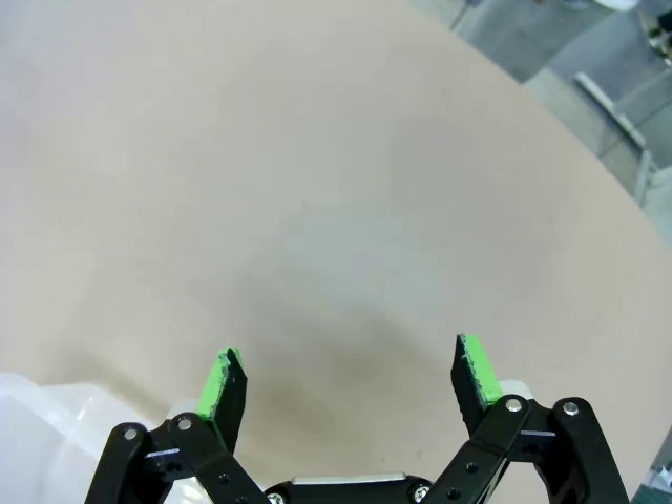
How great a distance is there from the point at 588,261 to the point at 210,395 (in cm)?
30.9

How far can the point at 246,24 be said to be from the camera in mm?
257

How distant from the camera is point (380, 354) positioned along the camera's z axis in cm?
24.5

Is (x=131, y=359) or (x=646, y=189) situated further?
(x=646, y=189)

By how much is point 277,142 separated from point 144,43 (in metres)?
0.15

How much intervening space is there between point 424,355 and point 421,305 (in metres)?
0.04

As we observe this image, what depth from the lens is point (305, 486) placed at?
2.93 inches

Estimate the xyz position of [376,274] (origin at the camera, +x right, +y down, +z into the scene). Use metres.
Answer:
(0.026, 0.010, 0.250)

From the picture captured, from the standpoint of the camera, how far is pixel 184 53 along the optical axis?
248mm

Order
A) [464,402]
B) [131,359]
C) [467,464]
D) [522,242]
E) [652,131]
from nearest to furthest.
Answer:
1. [467,464]
2. [464,402]
3. [131,359]
4. [522,242]
5. [652,131]

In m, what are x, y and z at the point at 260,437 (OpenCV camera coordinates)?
(-0.050, 0.117, 0.228)

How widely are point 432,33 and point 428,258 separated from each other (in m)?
0.20

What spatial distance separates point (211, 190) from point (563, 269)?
275 millimetres

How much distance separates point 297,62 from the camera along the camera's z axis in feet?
0.85

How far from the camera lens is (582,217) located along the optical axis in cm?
28.1

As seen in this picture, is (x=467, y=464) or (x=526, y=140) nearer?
(x=467, y=464)

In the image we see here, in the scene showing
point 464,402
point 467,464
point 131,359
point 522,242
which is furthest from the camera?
point 522,242

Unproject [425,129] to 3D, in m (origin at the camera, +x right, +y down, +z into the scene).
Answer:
(0.066, -0.096, 0.267)

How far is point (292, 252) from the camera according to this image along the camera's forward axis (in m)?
0.24

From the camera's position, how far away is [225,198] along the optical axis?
241 millimetres

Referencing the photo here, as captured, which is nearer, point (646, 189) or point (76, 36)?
point (76, 36)

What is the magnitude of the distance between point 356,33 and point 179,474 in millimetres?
308

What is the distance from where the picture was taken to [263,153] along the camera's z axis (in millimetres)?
248
